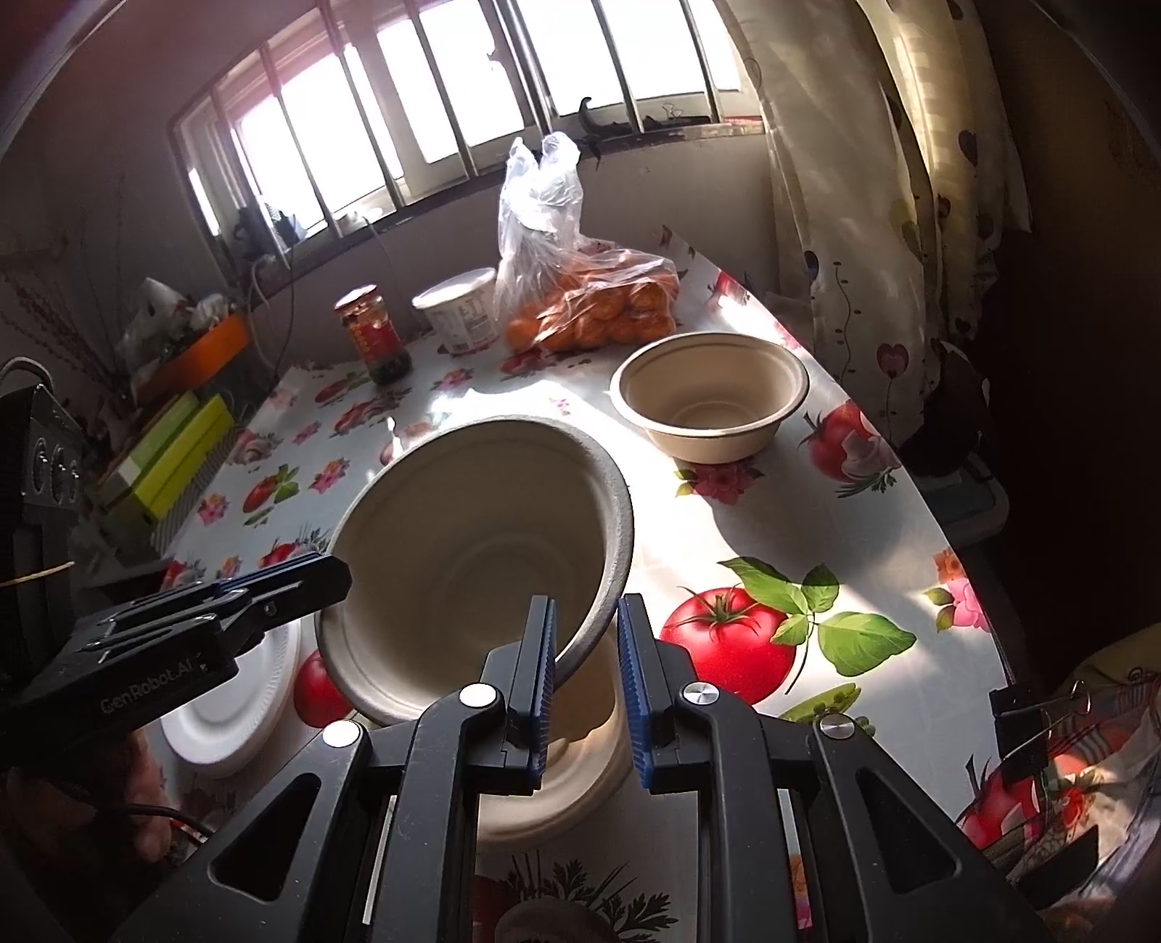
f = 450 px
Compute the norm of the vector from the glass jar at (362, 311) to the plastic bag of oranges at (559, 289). About 27.0 centimetres
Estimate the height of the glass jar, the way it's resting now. About 13.3 centimetres
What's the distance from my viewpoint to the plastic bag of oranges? About 46.3 centimetres
